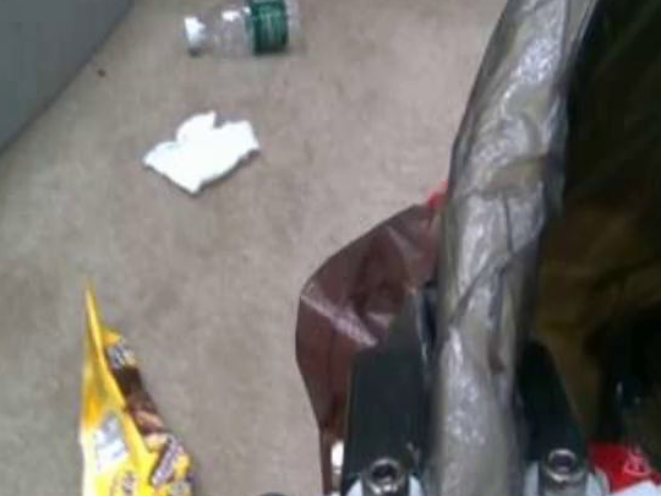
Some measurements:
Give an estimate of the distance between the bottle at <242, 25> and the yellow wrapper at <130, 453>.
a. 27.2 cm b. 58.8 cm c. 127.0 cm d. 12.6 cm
b.
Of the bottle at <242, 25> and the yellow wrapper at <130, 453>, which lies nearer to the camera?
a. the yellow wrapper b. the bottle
a.
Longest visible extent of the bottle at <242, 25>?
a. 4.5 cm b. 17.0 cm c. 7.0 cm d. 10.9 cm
b.
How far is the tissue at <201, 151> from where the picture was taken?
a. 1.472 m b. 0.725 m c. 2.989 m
b.
